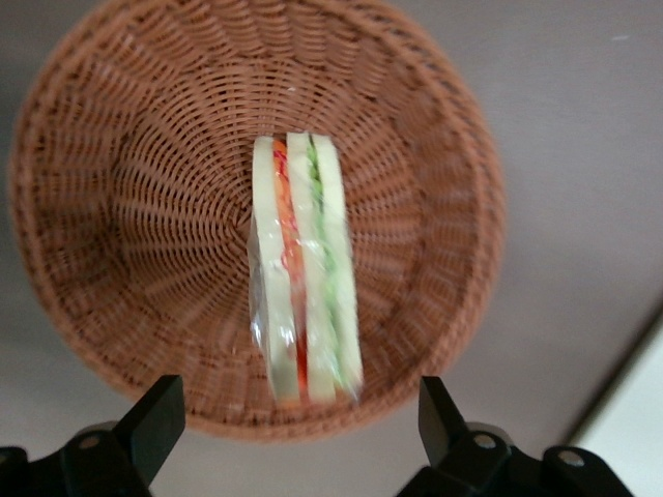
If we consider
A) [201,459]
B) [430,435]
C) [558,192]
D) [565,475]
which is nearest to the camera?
[565,475]

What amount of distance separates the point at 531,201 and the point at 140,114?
0.896ft

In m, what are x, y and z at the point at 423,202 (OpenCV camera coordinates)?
(0.060, -0.035, 0.272)

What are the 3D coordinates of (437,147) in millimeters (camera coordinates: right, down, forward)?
(61, -63, 238)

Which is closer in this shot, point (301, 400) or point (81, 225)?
point (301, 400)

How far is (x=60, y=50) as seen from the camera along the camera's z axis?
0.682ft

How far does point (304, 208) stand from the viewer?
21.0 centimetres

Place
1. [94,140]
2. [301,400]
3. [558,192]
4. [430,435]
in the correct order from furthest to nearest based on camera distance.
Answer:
[558,192]
[94,140]
[301,400]
[430,435]

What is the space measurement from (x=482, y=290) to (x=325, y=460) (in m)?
0.222

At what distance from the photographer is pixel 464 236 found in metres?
0.247

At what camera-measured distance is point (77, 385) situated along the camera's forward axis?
335mm

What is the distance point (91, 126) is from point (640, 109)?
35.3cm

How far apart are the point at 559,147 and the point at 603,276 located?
0.107m

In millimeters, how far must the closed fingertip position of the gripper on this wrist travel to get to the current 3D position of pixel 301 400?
41

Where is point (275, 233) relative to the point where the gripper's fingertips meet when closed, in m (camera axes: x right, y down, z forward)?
(-0.018, -0.063, 0.041)

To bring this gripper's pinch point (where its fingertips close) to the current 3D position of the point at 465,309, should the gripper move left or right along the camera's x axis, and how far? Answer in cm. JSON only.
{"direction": "right", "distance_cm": 9.4}

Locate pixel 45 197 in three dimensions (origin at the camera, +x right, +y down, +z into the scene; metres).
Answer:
(-0.174, -0.034, 0.240)

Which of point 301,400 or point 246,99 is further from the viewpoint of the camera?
point 246,99

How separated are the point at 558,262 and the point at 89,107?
332 mm

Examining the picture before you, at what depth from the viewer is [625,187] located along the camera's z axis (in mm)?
282

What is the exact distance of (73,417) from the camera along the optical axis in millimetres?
345

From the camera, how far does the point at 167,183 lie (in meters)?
0.270

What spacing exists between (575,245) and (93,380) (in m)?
0.397

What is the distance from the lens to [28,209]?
0.771ft

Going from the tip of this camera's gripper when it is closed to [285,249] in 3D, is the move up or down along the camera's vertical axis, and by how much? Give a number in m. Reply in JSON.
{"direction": "up", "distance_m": 0.055}

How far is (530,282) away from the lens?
0.304 meters

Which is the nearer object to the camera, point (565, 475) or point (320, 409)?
point (565, 475)
